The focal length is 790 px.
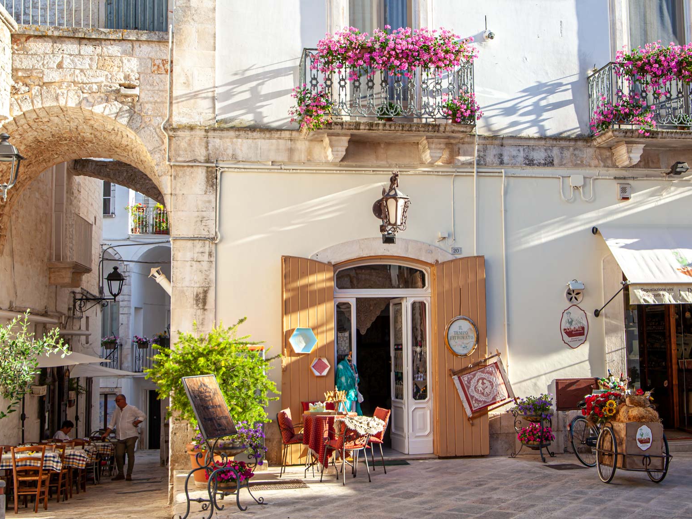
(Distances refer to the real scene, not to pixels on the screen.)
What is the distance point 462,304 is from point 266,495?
10.8ft

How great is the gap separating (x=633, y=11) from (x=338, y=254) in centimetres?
500

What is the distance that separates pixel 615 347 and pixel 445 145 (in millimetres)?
3164

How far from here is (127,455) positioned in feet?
39.3

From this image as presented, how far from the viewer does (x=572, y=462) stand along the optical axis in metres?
8.78

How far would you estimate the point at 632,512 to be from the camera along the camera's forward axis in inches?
251

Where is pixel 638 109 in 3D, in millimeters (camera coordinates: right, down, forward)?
(3454, -1775, 9424)

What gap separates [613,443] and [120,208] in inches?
654

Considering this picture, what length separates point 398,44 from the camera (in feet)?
28.6

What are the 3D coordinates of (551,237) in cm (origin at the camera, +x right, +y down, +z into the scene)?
(247, -27, 957)

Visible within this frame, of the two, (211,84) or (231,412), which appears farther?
(211,84)

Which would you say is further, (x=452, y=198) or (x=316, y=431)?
(x=452, y=198)

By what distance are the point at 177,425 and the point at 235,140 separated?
3.21 metres

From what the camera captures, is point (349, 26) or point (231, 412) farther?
point (349, 26)

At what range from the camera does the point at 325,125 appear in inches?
339

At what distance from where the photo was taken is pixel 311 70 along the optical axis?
8860mm

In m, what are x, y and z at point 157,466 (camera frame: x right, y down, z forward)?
(-3.37, 3.71, 14.06)

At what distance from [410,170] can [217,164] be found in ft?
7.34

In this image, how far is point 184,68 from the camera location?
29.1 feet

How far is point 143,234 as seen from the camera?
21153mm

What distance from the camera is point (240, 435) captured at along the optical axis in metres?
7.36
